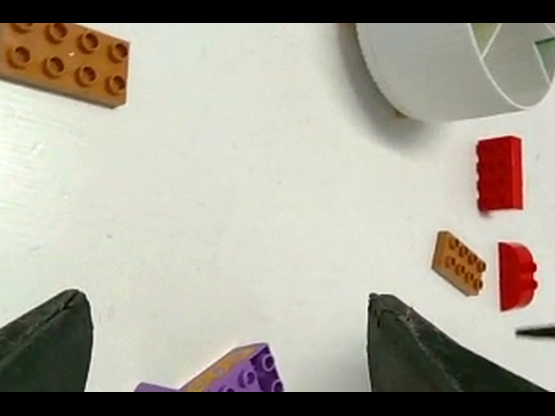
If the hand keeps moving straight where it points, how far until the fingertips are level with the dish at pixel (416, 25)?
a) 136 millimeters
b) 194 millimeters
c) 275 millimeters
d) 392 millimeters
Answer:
c
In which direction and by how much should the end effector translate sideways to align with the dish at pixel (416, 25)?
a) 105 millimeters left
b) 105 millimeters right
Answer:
b
